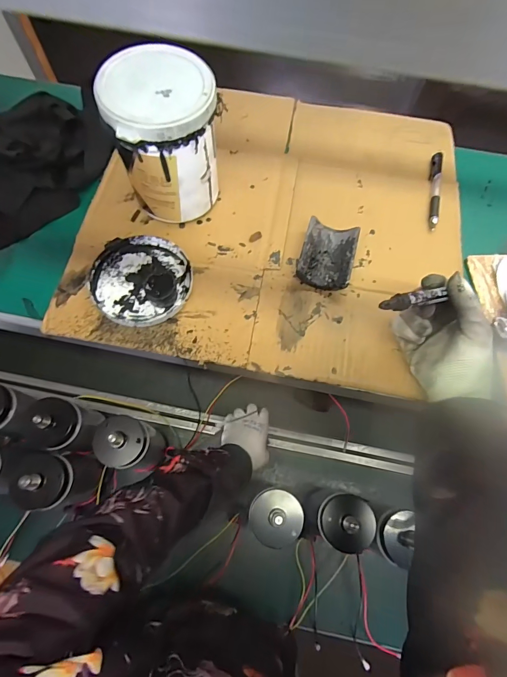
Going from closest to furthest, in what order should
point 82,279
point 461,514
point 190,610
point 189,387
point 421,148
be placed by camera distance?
point 461,514 → point 82,279 → point 190,610 → point 421,148 → point 189,387

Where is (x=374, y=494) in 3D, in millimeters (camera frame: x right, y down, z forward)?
(248, 320, 736)

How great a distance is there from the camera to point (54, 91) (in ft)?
1.954

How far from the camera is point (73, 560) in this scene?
29.5cm

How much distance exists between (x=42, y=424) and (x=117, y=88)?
470 millimetres

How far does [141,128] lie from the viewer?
0.339 meters

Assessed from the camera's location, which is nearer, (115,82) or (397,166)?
(115,82)

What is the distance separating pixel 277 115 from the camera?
1.811 ft

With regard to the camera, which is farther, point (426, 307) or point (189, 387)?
point (189, 387)

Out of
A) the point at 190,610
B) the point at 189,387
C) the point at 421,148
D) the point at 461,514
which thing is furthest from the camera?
the point at 189,387

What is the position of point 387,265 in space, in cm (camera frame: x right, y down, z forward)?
(17.4, -9.4, 46.4)

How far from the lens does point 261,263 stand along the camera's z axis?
455 millimetres

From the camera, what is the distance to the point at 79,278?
43.6 cm

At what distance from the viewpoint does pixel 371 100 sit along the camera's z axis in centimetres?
75.6

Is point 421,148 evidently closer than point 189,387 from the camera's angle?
Yes

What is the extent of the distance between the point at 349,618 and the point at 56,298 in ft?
2.413

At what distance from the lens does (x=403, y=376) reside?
40.8cm

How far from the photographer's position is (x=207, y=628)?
0.464 metres

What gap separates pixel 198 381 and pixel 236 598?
0.442 metres

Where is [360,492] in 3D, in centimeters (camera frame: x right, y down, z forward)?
(22.1, 31.5, 73.7)

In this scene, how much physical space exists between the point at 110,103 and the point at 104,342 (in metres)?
0.240

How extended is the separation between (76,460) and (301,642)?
561 millimetres

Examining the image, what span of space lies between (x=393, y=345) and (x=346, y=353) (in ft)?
0.184
